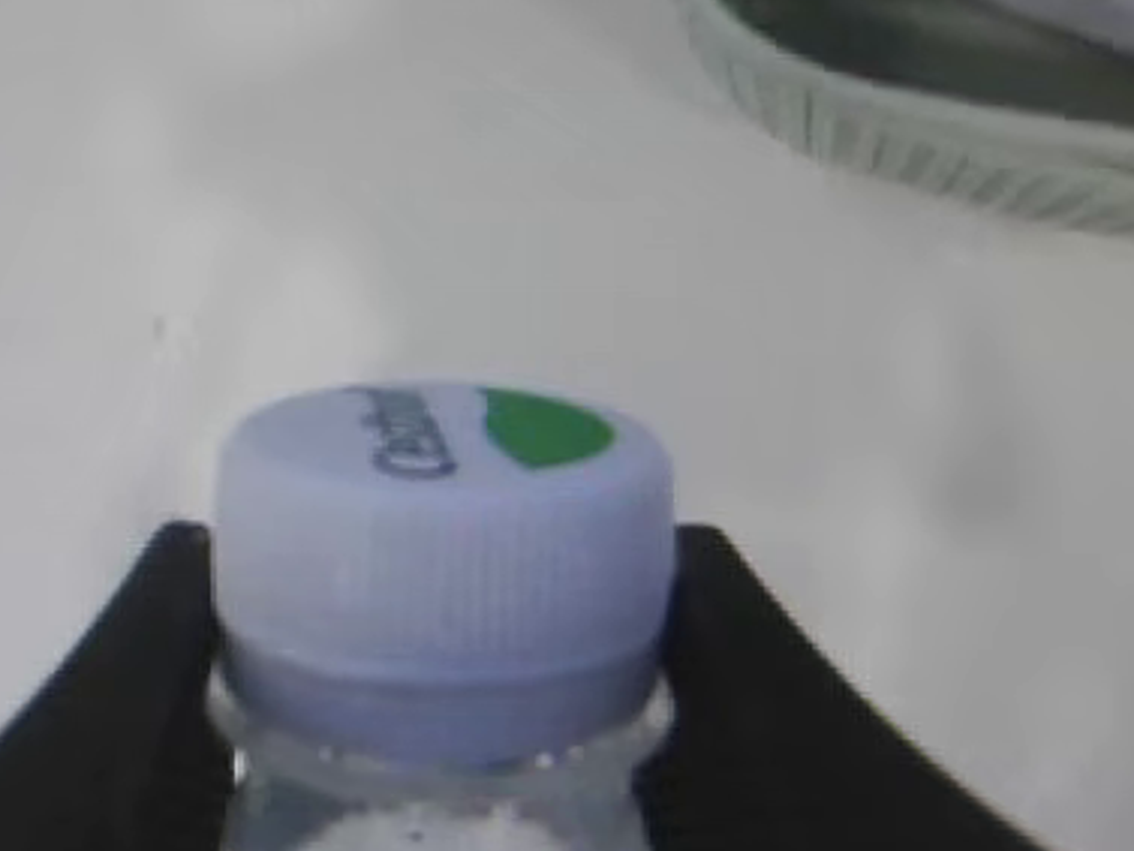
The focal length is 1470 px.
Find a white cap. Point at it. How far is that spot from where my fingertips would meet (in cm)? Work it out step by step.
Where the fingertips would meet: at (431, 564), depth: about 12.1 cm
White cap: at (443, 575), depth: about 8.7 cm
Ahead = object depth - fingertip depth = 8.7 - 12.1 = -3.4 cm
Right of the fingertips: about 0.1 cm
Down from the fingertips: about -0.7 cm
Total distance = sqrt(ahead^2 + right^2 + down^2) = sqrt((-3.4)^2 + 0.1^2 + (-0.7)^2) = 3.5 cm
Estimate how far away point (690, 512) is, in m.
0.27
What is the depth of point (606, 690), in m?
0.09
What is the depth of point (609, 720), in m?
0.09
